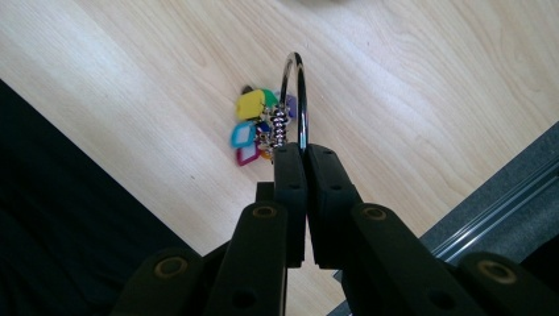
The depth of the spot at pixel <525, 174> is 102.6 centimeters.
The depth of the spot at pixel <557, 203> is 105.4 centimeters.
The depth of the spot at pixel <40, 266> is 29.9 centimeters.
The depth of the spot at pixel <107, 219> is 29.1 centimeters.
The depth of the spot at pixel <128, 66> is 24.7 centimeters.
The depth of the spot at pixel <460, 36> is 26.6 centimeters.
